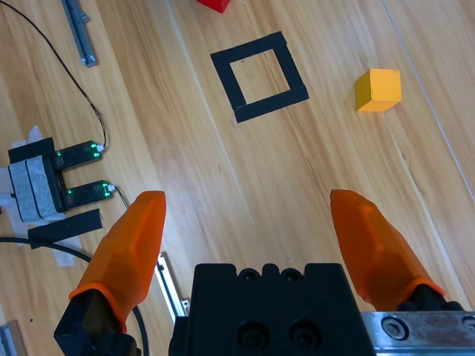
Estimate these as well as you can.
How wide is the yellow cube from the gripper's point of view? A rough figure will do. 2in
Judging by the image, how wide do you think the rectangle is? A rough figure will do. 4in
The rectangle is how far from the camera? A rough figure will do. 15in
